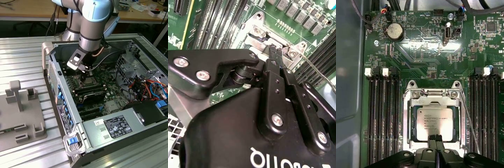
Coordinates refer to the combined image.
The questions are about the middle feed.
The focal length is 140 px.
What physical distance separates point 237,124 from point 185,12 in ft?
0.413

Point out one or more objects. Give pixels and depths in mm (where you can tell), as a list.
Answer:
- lever (322, 75)
- cover (256, 33): 140 mm

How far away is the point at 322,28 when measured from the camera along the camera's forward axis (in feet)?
0.442

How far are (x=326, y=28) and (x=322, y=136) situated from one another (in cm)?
11.1

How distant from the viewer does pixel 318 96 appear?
0.118 metres

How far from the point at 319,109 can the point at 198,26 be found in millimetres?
139

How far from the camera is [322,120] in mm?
107

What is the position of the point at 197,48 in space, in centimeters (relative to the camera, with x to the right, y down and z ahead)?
(-6.1, -4.0, 16.1)

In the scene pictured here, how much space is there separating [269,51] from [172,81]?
9.7 centimetres

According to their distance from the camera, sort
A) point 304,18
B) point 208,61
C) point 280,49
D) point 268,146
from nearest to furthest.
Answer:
point 268,146
point 208,61
point 304,18
point 280,49

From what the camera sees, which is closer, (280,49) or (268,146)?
(268,146)

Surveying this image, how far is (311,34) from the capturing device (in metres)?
0.139

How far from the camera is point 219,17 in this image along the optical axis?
13.8 centimetres

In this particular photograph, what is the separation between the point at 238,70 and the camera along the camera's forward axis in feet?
0.383

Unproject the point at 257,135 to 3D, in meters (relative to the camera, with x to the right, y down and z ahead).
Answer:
(0.003, 0.024, 0.066)

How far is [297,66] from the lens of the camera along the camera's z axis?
0.543 ft

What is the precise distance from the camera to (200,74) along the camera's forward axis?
7.7 cm

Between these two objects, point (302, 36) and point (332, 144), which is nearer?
point (332, 144)
